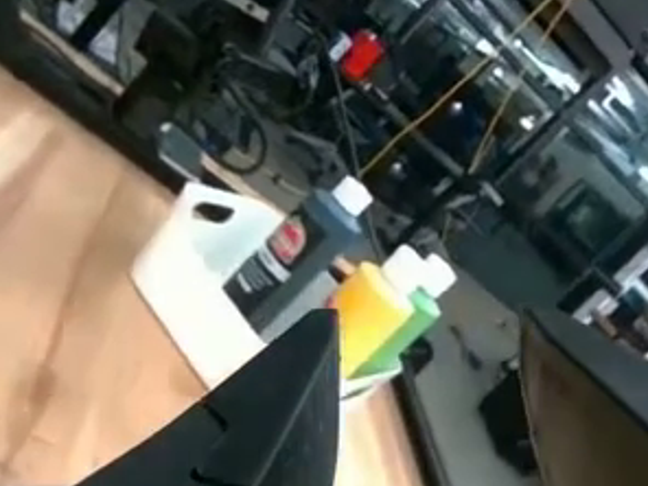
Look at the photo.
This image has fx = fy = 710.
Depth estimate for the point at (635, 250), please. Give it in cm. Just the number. 476.0
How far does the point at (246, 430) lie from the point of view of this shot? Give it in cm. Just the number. 7.0
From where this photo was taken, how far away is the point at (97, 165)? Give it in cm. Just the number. 65.7
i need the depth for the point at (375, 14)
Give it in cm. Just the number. 447.0
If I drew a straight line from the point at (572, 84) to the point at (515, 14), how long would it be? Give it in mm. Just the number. 588
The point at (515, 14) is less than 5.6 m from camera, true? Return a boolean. True
